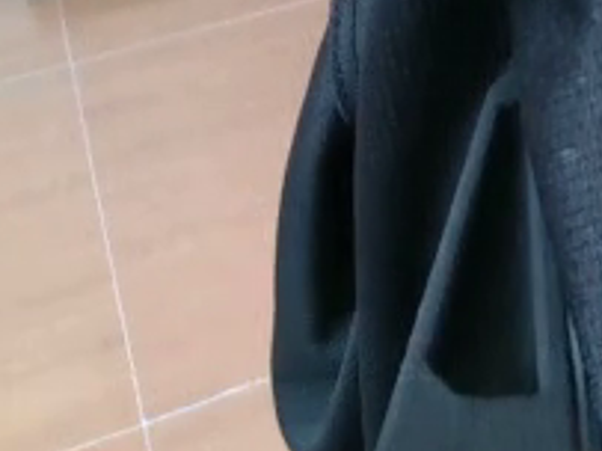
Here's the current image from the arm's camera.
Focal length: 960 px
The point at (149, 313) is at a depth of 1.51 m.
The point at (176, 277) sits 1.54 m from the camera.
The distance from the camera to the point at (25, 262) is 1.60 m.
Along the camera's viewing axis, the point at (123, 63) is 1.87 m out.
